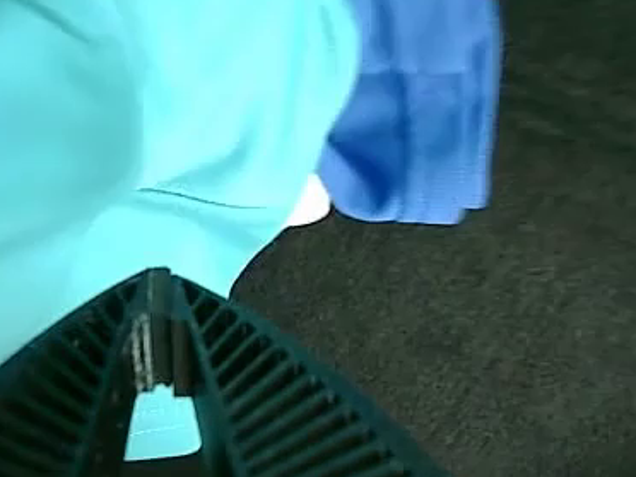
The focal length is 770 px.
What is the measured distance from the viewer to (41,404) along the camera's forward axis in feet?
0.308

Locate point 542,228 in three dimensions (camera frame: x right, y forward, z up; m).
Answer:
(0.068, 0.243, 0.003)

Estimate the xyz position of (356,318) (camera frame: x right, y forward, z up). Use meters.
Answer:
(0.012, 0.254, -0.026)

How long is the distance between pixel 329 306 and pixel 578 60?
105 millimetres

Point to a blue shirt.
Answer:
(414, 129)

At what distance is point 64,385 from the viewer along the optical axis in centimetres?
9.8

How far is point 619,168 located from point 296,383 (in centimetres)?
16.9

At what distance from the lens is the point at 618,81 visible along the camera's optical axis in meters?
0.227

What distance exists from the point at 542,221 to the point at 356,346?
71 millimetres

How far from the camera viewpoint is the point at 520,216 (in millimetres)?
241

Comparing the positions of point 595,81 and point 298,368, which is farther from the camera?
point 595,81

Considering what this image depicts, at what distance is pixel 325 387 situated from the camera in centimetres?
10.0

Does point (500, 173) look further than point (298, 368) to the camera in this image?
Yes

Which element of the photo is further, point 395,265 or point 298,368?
point 395,265

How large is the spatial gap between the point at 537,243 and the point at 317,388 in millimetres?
160

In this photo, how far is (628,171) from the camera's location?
0.778 ft

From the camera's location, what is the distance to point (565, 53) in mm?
223

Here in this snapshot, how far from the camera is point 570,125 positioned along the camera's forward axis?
0.759 ft
